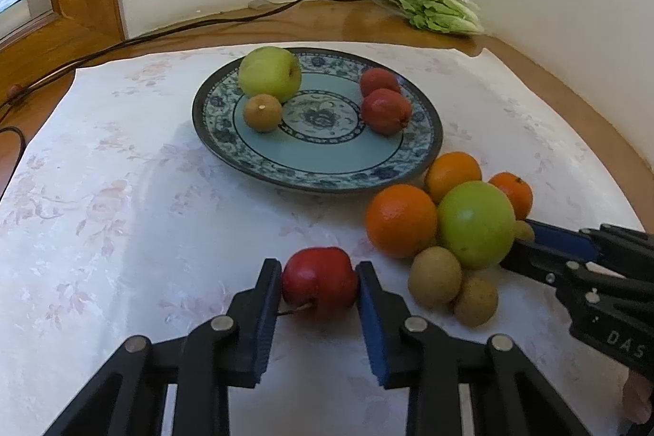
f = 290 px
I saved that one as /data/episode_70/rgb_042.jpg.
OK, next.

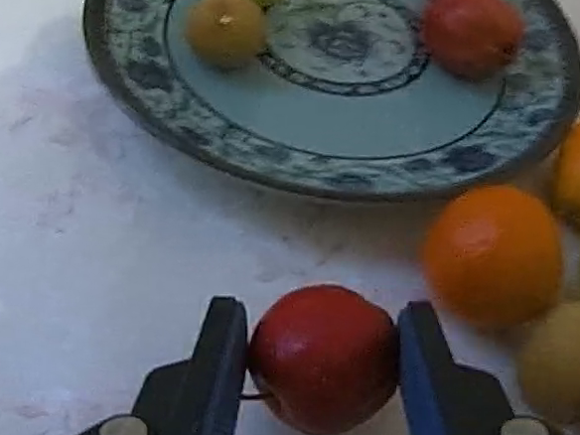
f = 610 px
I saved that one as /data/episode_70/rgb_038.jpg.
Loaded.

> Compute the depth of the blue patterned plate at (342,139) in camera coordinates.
0.181 m
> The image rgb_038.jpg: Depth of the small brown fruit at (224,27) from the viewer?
0.179 m
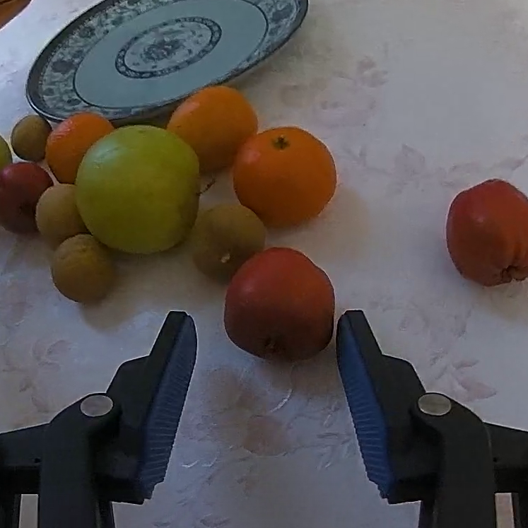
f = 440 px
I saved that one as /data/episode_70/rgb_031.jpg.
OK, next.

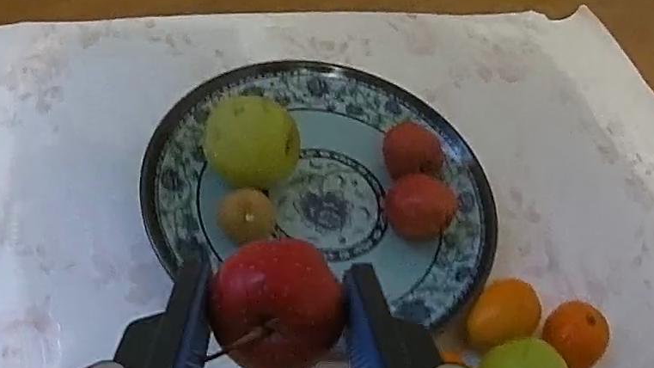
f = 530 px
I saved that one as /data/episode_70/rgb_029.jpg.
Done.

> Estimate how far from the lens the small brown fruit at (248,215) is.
0.222 m
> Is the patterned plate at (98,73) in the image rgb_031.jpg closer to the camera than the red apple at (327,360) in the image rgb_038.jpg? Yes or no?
No
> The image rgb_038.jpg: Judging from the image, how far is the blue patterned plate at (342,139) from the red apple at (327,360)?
0.088 m
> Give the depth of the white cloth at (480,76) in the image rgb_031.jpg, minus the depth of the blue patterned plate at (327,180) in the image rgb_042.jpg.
0.031 m
